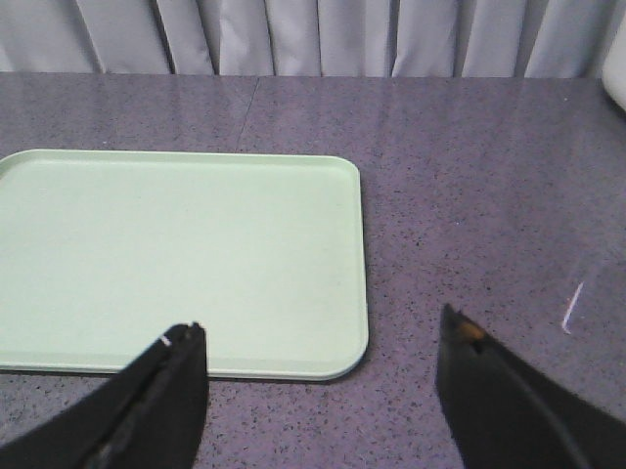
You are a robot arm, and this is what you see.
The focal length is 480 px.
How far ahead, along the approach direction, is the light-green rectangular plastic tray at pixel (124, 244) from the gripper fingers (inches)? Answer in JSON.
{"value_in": 11.3}
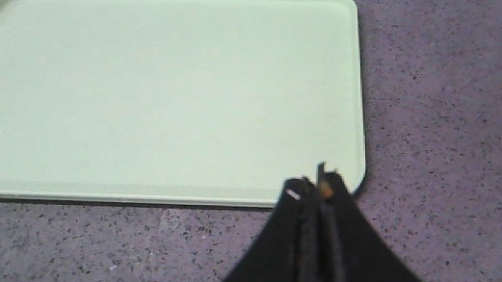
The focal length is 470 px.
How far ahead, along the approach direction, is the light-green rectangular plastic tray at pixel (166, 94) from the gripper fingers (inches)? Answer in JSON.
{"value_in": 10.7}
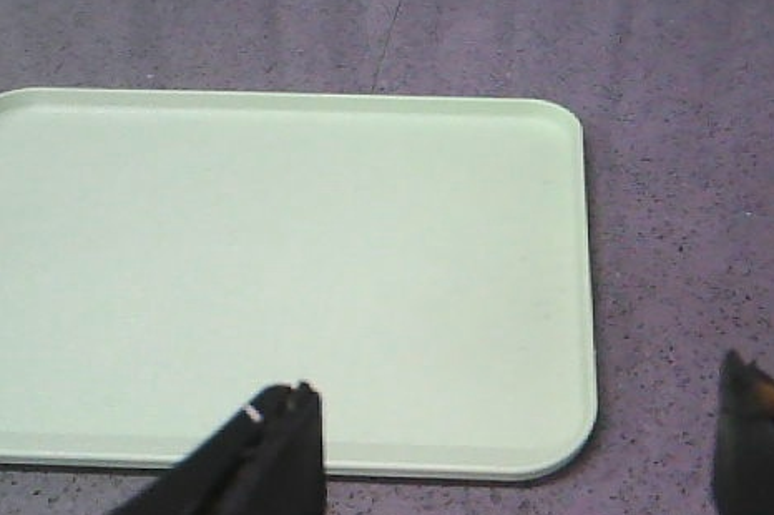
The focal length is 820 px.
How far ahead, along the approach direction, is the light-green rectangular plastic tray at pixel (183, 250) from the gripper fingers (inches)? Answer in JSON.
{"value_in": 11.3}
